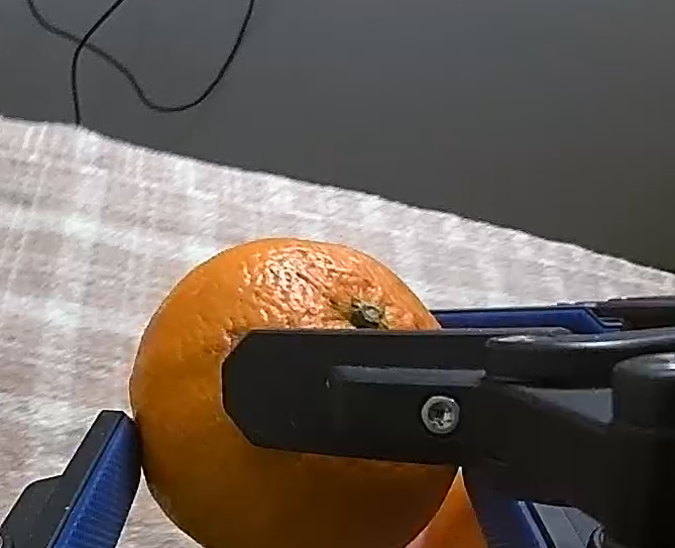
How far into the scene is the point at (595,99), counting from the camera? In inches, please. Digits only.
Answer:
25.2
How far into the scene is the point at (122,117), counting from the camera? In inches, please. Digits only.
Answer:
21.9
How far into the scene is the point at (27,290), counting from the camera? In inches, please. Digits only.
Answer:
7.9
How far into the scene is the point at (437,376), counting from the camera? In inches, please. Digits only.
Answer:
3.1
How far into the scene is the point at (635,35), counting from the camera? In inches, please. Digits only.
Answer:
22.6
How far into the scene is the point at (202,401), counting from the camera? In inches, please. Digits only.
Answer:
4.2
